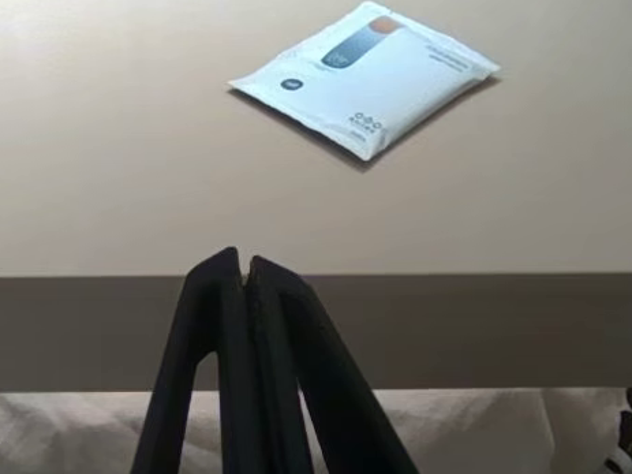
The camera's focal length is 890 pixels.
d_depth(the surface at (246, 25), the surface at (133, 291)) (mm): 155
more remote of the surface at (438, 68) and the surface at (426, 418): surface at (426, 418)
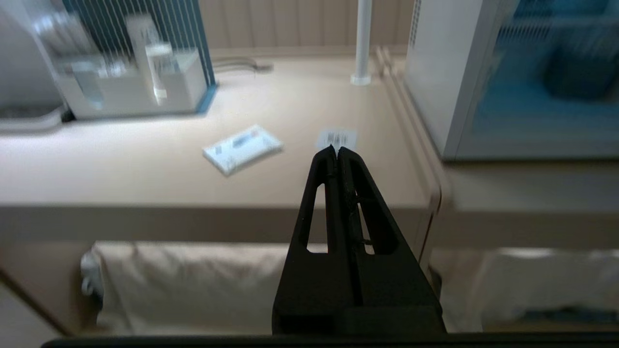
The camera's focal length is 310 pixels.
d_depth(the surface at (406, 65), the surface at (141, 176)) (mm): 201
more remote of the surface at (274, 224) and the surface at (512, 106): surface at (512, 106)
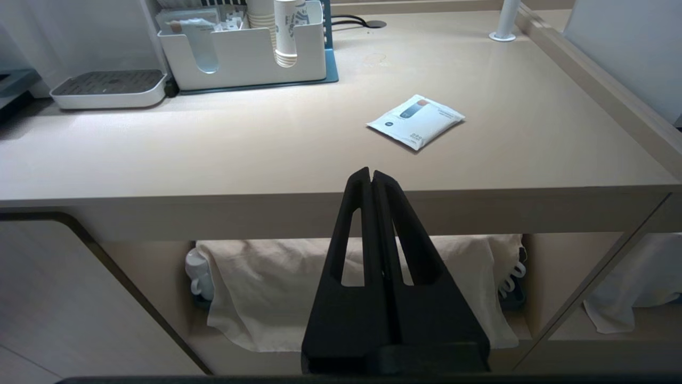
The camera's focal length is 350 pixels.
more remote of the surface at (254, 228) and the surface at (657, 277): surface at (657, 277)
